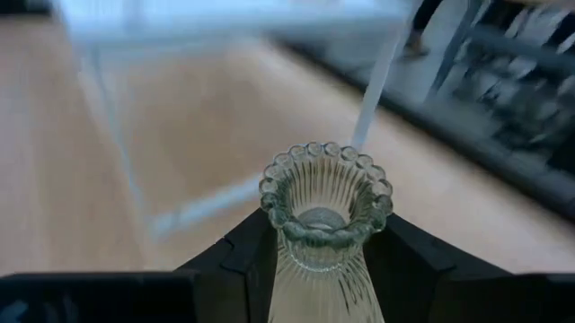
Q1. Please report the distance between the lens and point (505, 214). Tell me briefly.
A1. Maybe 9.9 in.

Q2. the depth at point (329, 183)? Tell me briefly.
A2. I'd say 4.0 in.

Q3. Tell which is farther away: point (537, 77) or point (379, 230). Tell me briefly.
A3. Point (537, 77) is the more distant one.

